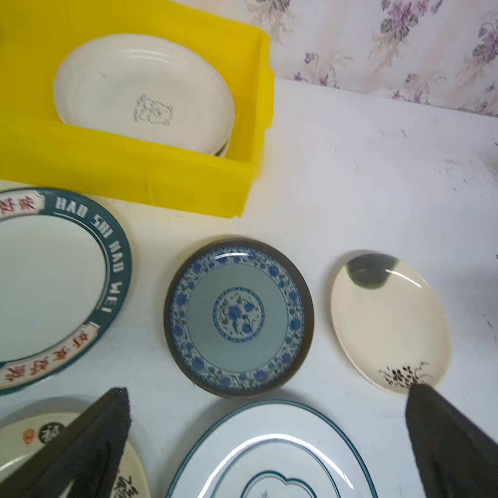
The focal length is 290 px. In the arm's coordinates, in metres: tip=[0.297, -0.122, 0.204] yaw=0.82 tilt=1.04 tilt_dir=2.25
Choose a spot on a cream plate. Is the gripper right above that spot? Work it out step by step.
Cream plate: pixel (135, 87)
Spot straight below the gripper: (220, 420)
Gap right in the picture: about -0.140 m
Gap up in the picture: about 0.349 m
Picture right, in the arm's axes = (cos(yaw), sin(yaw)) = (cos(0.82), sin(0.82)) = (0.682, 0.731)
Picture up, in the arm's axes = (-sin(yaw), cos(yaw)) = (-0.731, 0.682)
Move = gap right * picture right + gap up * picture up = -0.140 * (0.682, 0.731) + 0.349 * (-0.731, 0.682) = (-0.351, 0.136) m
Target = tip + move = (0.297, -0.122) + (-0.351, 0.136) = (-0.054, 0.014) m
Length of the move = sqrt((-0.351)^2 + 0.136^2) = 0.376 m
Lined up (within 0.02 m)? 0.376 >= 0.02, so no
